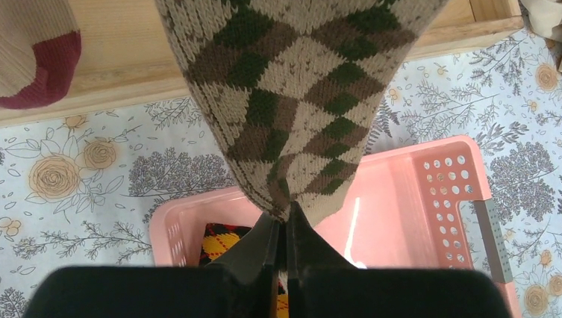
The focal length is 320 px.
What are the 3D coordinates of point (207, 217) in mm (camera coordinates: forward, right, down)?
(307, -70, 56)

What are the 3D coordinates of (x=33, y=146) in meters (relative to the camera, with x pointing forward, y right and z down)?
(0.285, -0.218, -0.011)

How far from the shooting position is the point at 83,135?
296 mm

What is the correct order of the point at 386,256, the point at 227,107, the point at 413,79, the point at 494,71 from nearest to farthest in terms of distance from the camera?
the point at 227,107 < the point at 386,256 < the point at 413,79 < the point at 494,71

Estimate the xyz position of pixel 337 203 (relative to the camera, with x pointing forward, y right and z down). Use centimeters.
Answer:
(17.9, 3.2, 2.5)

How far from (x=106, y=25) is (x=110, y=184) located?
0.491 ft

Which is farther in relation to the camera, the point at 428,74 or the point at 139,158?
the point at 428,74

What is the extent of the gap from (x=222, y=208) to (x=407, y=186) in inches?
8.34

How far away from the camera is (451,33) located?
346 millimetres

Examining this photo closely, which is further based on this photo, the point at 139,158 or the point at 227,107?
the point at 139,158

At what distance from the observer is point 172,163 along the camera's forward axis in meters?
0.311

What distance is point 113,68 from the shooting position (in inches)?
11.99

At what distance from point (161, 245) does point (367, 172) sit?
22.8cm

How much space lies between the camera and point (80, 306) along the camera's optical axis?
0.103 feet

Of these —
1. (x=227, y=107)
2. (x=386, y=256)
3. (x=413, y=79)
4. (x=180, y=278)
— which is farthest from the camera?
(x=413, y=79)

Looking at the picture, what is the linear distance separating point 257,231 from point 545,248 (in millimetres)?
480

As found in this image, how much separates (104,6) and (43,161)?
155 mm

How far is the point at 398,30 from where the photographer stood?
98 mm

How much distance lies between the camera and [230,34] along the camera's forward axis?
0.268ft

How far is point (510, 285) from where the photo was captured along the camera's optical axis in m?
0.289

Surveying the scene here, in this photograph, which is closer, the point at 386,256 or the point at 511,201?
the point at 386,256

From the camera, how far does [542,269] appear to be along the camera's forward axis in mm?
402

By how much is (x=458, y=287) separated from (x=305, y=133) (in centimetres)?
9.9
